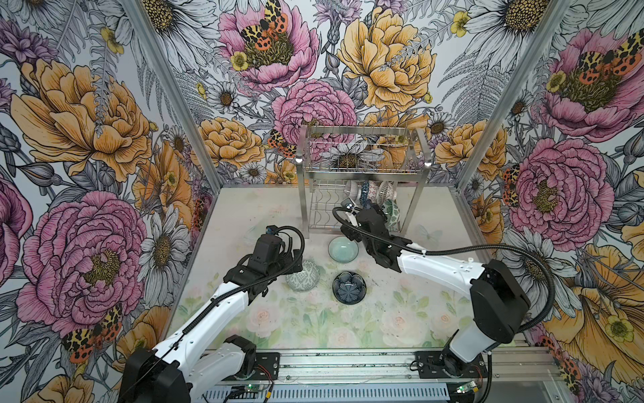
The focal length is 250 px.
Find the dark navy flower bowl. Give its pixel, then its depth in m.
(349, 287), 0.898 m
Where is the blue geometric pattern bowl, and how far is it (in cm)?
(365, 187), 114.4 cm
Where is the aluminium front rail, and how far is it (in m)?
(297, 365), 0.765 m
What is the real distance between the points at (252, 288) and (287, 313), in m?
0.337
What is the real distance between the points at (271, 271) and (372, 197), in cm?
55.9
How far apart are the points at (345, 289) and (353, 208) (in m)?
0.331
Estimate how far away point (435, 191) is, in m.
1.237
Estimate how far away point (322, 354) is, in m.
0.784
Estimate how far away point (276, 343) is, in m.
0.796
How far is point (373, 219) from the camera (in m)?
0.645
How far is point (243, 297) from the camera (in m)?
0.538
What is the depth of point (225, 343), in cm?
64.3
